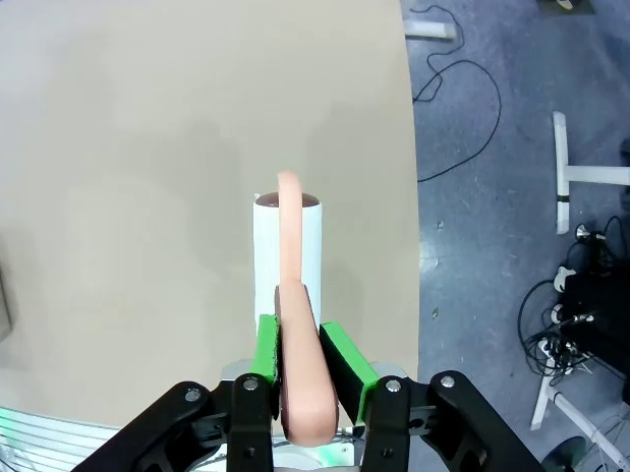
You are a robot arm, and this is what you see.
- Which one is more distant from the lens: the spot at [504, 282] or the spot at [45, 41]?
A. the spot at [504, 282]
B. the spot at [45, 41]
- A
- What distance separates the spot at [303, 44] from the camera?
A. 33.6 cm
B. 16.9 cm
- A
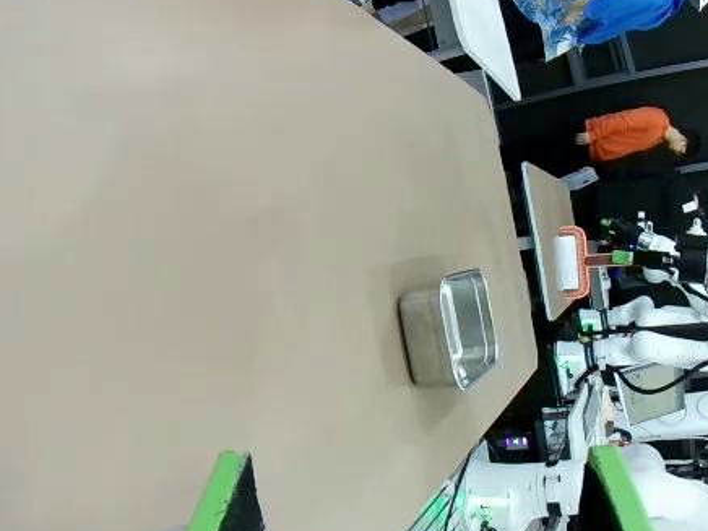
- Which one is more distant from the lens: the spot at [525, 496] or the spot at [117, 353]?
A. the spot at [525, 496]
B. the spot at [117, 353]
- A
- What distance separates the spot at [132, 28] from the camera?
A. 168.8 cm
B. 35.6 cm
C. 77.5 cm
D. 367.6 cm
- B
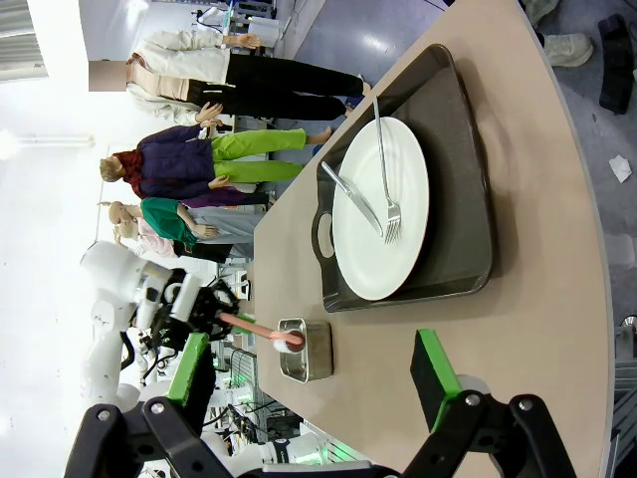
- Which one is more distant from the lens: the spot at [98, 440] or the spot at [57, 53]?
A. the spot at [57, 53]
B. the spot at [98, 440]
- A
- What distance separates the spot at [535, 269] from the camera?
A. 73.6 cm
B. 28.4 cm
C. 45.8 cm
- B
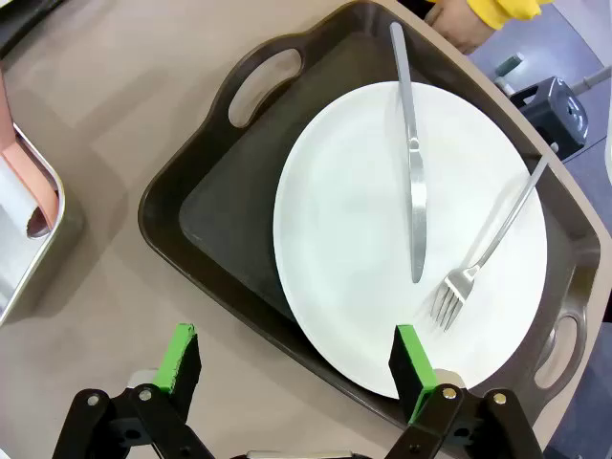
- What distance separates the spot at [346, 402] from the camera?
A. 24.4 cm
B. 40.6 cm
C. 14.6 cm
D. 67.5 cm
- A
